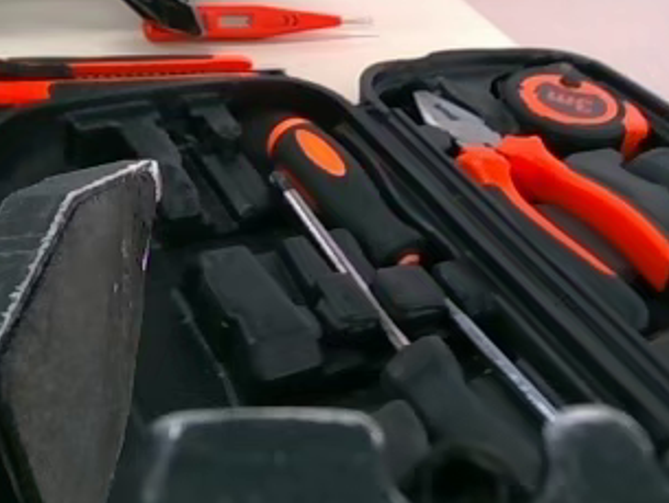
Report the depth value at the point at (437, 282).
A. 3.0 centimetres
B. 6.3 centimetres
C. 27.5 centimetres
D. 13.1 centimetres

C

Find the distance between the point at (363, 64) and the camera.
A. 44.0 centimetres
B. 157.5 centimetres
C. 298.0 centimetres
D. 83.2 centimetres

A

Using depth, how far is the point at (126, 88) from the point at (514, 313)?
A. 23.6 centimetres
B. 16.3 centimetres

B

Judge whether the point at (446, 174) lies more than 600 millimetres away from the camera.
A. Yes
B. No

B

